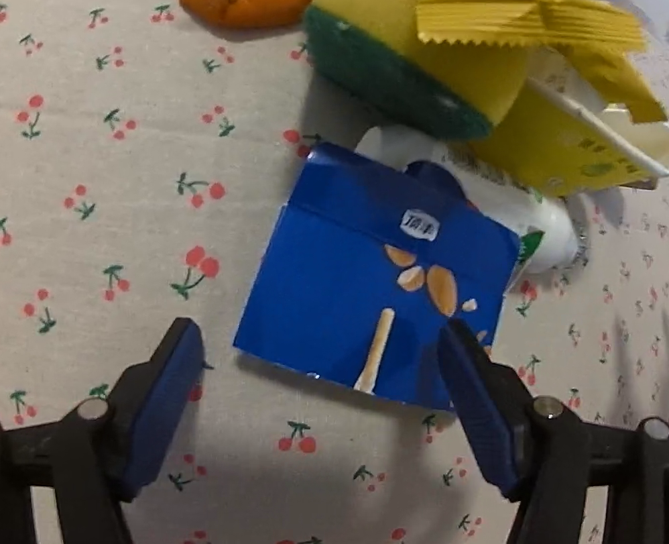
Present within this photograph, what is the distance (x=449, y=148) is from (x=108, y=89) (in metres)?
0.13

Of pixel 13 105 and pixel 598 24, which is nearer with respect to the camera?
pixel 598 24

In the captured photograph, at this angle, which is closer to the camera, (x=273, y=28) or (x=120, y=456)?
(x=120, y=456)

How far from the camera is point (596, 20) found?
0.07 metres

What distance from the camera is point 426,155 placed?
0.443 ft

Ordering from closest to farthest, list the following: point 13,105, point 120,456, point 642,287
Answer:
point 120,456 → point 13,105 → point 642,287

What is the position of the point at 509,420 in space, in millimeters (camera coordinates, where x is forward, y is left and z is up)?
(75, -35, -31)

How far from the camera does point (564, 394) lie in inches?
7.34

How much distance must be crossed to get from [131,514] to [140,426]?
0.07 meters

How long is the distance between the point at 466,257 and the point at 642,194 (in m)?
0.24

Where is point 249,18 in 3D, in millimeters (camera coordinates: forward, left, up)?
(146, 35, 105)

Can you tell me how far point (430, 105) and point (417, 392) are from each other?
0.09m

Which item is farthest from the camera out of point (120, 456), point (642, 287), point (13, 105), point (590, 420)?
point (642, 287)

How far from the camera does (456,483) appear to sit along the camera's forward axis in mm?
155

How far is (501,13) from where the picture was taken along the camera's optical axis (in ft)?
0.24

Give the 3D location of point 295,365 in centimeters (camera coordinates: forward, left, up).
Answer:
(12.1, 1.1, -2.8)

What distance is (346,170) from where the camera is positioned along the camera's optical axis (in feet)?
0.41

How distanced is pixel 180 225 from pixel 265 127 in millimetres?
51

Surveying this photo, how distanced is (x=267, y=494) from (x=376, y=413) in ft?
0.16

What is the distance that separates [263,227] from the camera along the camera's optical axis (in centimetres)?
14.4

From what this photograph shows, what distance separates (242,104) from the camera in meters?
0.15

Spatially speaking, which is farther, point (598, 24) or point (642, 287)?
point (642, 287)

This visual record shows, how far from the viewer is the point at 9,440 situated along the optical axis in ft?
0.21
